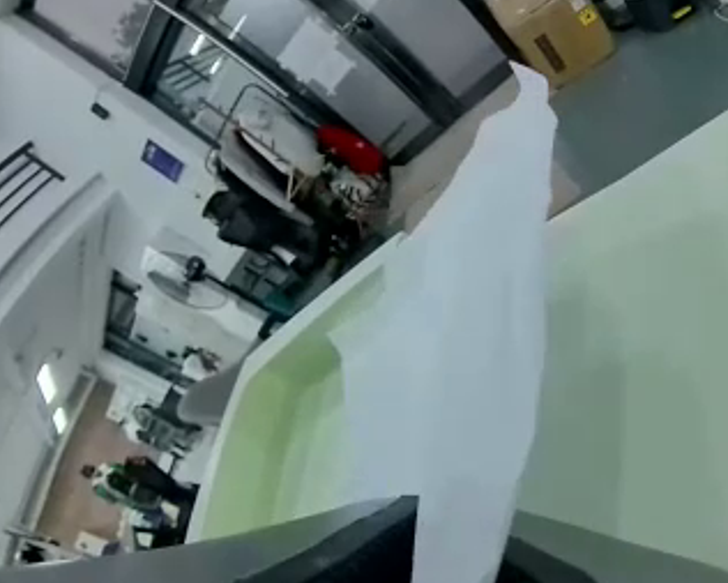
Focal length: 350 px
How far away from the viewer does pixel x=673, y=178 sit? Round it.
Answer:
It's roughly 13 cm from the lens.
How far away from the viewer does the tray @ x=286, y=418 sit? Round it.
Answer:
It's roughly 31 cm from the lens.
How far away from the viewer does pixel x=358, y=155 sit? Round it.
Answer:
It's roughly 277 cm from the lens.
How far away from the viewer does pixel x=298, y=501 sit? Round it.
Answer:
It's roughly 25 cm from the lens.
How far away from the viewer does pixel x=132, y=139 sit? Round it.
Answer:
It's roughly 304 cm from the lens.
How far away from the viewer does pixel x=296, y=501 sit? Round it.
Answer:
It's roughly 25 cm from the lens.
